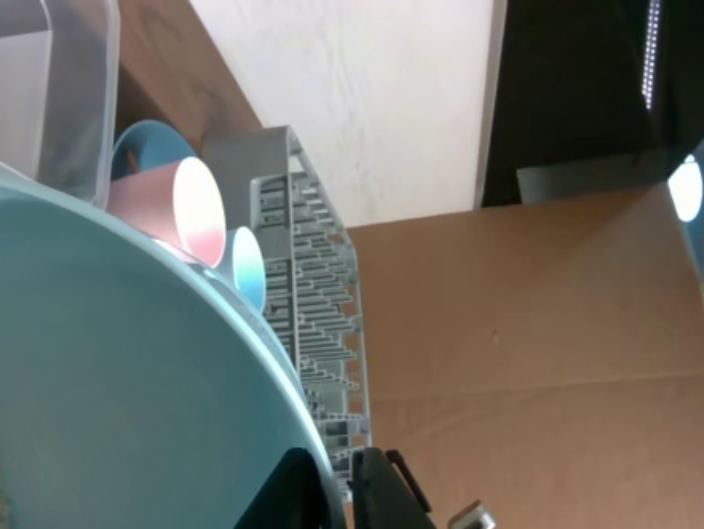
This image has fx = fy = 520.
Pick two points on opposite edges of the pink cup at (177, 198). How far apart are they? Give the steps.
Real size ≈ 7.5 cm
Opposite edges: (131, 174), (224, 223)
Size in the image = √((224 - 131)² + (223 - 174)²) = 105 px
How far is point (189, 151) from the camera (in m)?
0.435
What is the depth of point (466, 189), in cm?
109.2
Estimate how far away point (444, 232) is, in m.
1.196
